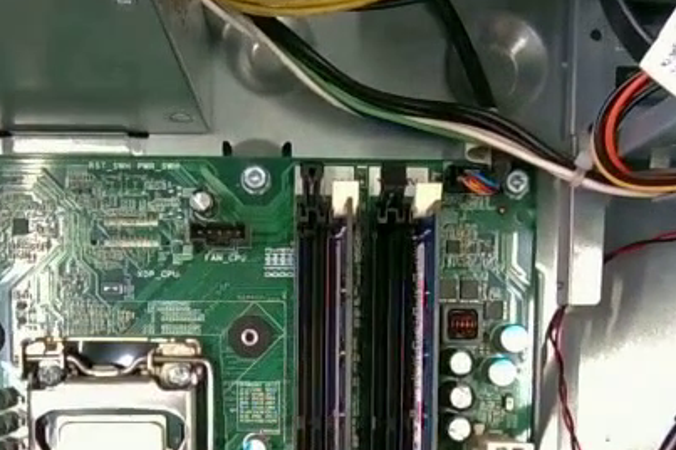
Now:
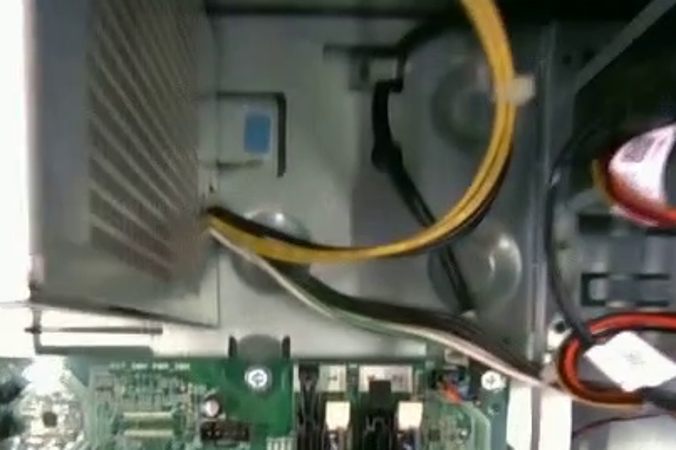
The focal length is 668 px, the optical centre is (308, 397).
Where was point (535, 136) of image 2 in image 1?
out of view
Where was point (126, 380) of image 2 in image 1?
[107, 181]
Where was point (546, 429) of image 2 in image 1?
[577, 245]
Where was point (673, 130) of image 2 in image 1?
out of view
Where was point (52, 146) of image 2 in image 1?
out of view
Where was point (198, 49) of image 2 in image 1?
out of view
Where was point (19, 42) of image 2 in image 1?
out of view
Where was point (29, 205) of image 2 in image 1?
out of view
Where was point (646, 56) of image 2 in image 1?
out of view
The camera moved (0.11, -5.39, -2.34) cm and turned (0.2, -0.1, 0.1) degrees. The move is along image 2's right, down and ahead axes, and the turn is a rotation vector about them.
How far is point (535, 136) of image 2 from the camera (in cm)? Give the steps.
Same point in image 1: out of view, so can't triangulate
Depth ≈ 21.3 cm
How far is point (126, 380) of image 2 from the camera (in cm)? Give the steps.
Same point in image 1: (107, 181)
Lens distortion: small
Corrected for the turn = (107, 181) rotated by (-0.2, 0.1, -0.1) degrees = (108, 184)
Shift in y = 184 − 380 = -196 px
Pixels from centre = 184 − 397 = -213 px
Depth = (focal length × move down − pixels from centre × move ahead) ÷ shift = (668 × (-5.39) − (-213) × (-2.34)) ÷ (-196) = (-3600.52 − 498.42) ÷ (-196) = -4098.94 ÷ (-196) = 20.9 cm
